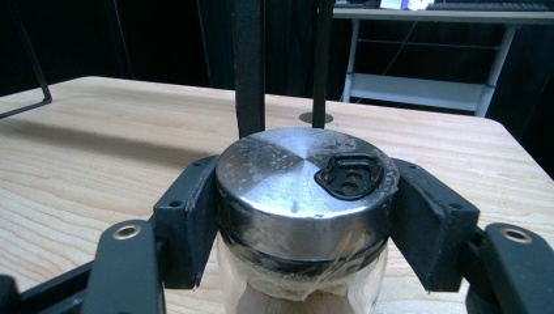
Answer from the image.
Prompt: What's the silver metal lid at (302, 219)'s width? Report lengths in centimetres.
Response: About 4.1 cm.

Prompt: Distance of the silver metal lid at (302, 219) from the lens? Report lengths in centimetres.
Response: It's 5.7 cm away.

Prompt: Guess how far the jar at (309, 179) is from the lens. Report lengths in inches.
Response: Around 2.7 in.

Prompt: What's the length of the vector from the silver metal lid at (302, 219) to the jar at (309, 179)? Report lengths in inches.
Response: 0.5 in or so.

